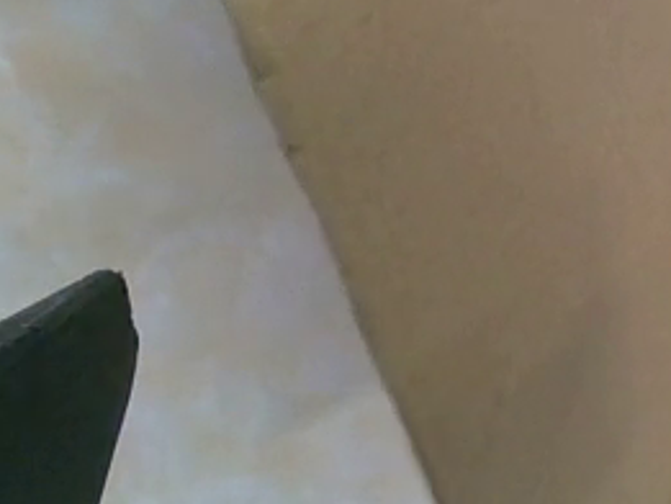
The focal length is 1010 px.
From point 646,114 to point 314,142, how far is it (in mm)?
95

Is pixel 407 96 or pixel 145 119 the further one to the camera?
pixel 145 119

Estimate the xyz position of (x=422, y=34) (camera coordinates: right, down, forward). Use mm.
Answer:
(12, -28, 130)

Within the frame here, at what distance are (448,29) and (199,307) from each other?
0.635 feet

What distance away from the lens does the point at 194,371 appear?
0.31 m

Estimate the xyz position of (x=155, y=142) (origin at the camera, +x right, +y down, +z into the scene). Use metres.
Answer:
(-0.053, -0.033, 0.309)

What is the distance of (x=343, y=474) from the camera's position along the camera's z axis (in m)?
0.33

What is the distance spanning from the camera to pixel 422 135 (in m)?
0.13

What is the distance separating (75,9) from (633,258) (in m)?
0.19

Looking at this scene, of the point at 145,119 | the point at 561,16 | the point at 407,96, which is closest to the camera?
the point at 407,96

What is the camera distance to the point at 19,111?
0.29 m

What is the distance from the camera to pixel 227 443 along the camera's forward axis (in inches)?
12.45

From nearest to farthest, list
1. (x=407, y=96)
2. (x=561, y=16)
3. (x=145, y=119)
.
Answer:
(x=407, y=96) < (x=561, y=16) < (x=145, y=119)

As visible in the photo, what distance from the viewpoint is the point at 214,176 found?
316 mm

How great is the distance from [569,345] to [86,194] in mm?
174

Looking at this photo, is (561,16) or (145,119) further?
(145,119)

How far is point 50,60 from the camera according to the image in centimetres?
29.7

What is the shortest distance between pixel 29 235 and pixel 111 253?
2.3 cm

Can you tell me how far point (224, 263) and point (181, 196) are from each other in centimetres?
2.4

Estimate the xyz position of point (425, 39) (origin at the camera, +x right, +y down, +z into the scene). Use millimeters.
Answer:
(12, -28, 130)

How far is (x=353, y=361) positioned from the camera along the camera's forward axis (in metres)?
0.33

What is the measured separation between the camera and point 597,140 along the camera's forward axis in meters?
0.17
